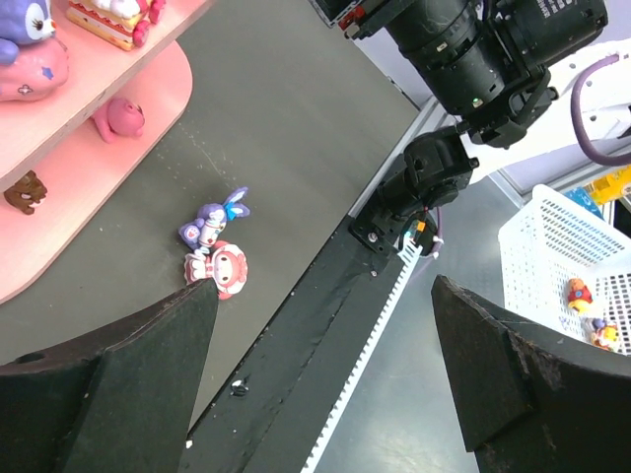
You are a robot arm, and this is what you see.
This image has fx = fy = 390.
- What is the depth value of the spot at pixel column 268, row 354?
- I'd say 41.6 cm.
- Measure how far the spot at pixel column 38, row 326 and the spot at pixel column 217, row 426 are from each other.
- approx 18.1 cm
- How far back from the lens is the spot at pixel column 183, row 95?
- The camera is 44.5 cm from the spot at pixel column 183, row 95.
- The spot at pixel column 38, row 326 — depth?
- Close to 32.4 cm.
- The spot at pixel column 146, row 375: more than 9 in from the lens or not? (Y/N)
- N
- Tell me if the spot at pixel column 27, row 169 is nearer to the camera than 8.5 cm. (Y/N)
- N
